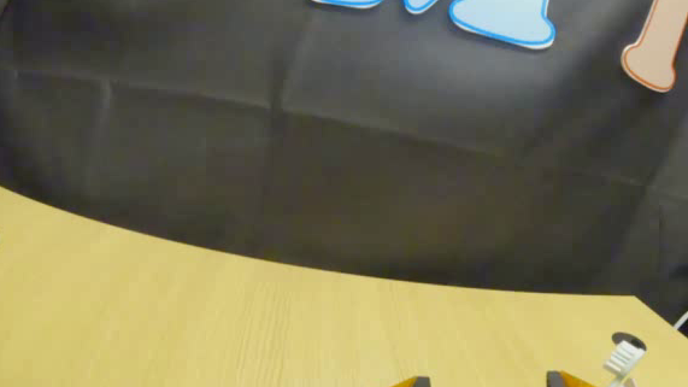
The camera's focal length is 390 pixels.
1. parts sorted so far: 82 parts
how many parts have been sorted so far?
82 parts have been sorted so far.
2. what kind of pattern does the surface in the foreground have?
fine wood grain
3. From the pale wood worktop at 182,340, how far is the spot at 571,187?
approximately 652 mm
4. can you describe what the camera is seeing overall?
a light wooden surface fills the lower part of the view, with a dark creased sheet hanging behind it. parts of colourful cut-out shapes, blue and pinkish, show along the top. at the bottom there are bits of orange and black, and a white connector-like piece sits near a dark hole on the right.
5. how far away is the pale wood worktop at 182,340 from the camera in this shot
approximately 351 mm
6. How far from the camera would you say the spot at 419,362 is?
approximately 387 mm
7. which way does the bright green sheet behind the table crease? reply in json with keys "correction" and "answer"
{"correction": "the sheet behind the table is black, not bright green", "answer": "it has a long crease running roughly sideways, plus some fainter upright ones"}
